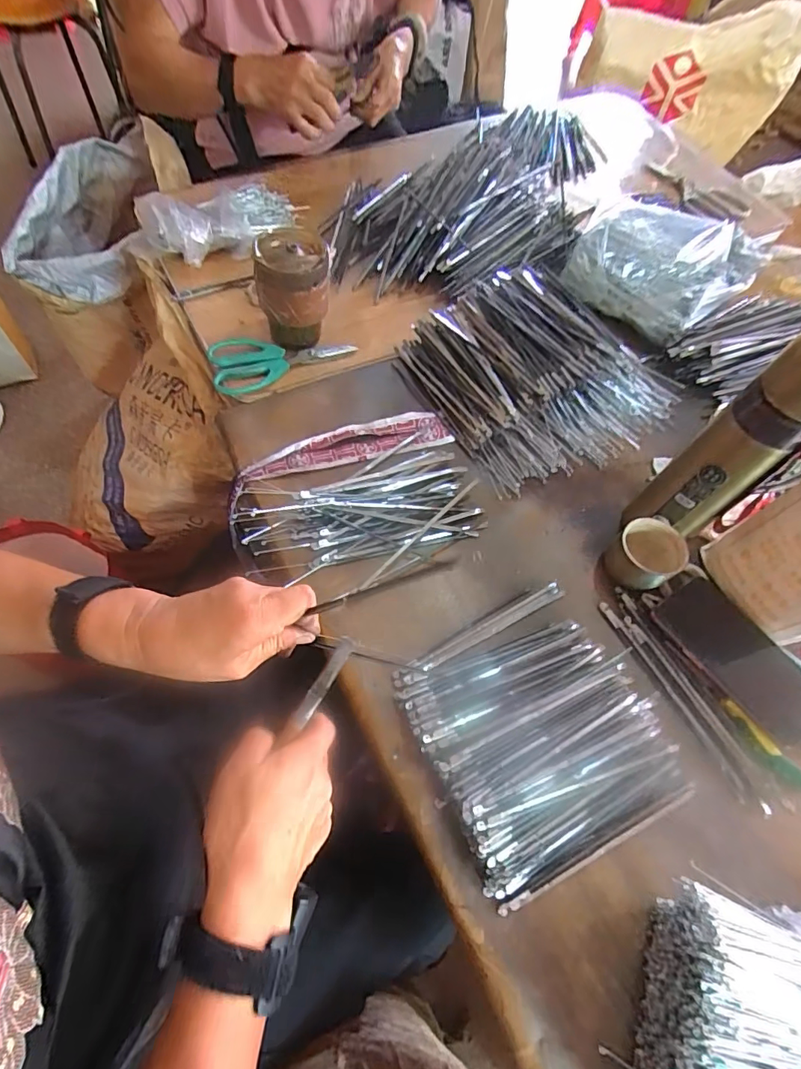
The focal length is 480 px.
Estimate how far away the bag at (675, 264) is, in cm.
63.7
